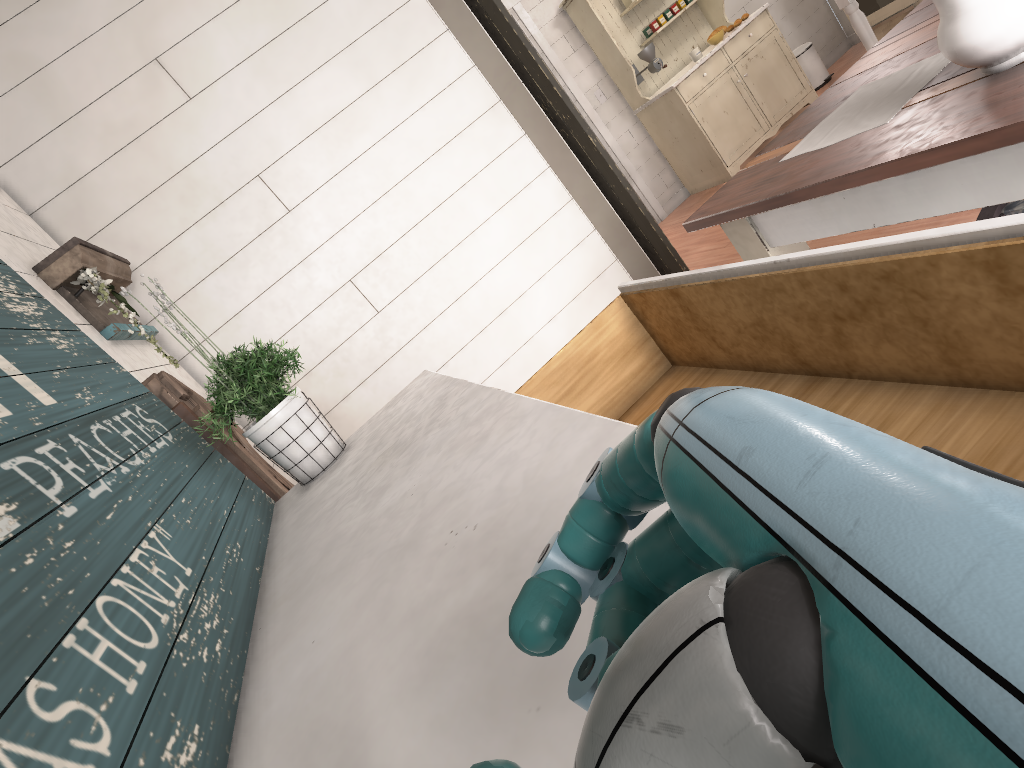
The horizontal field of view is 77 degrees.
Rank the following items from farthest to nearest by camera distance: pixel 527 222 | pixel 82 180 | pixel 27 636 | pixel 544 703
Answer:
pixel 527 222
pixel 82 180
pixel 27 636
pixel 544 703

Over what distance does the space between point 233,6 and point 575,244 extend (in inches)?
56.63

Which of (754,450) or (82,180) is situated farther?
(82,180)

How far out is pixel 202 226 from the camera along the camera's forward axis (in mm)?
2145

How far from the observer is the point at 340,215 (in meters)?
2.279

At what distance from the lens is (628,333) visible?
3.566 feet

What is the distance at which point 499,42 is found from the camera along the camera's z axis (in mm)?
2445

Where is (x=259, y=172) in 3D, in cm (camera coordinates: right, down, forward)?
(-86.4, -72.4, 218.8)

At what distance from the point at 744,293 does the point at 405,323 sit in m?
1.726

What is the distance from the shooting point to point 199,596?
74.5cm

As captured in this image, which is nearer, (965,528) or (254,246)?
(965,528)

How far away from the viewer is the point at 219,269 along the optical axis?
2.171 metres

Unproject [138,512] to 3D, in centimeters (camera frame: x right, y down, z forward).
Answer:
(-46.5, 16.0, 79.7)

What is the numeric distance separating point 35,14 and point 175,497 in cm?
190.1

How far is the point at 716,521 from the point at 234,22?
2.558 m

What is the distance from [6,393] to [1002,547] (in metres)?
0.964

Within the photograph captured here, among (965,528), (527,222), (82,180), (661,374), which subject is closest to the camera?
(965,528)

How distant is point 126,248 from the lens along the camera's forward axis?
6.830 feet

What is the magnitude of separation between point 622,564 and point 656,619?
93 millimetres

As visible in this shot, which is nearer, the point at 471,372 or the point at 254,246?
the point at 254,246

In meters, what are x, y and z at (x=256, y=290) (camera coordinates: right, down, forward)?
(-0.883, -0.323, 2.211)

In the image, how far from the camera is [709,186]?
5389 millimetres

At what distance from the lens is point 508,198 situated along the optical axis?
2.464 meters
